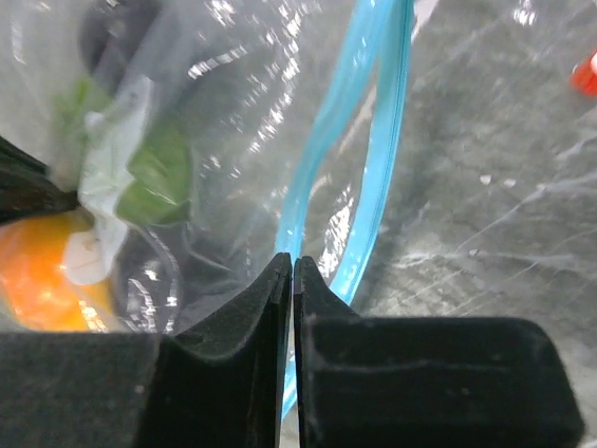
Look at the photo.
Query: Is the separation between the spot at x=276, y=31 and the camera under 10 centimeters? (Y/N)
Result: N
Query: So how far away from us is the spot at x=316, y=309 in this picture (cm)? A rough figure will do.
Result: It's about 9 centimeters away.
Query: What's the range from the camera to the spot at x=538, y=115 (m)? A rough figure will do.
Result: Roughly 0.19 meters from the viewpoint.
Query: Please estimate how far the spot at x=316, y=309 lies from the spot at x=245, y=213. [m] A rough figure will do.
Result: My estimate is 0.15 meters.
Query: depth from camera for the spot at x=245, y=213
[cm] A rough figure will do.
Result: I'd estimate 24 centimeters.
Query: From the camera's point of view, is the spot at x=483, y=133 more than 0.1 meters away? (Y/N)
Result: Y
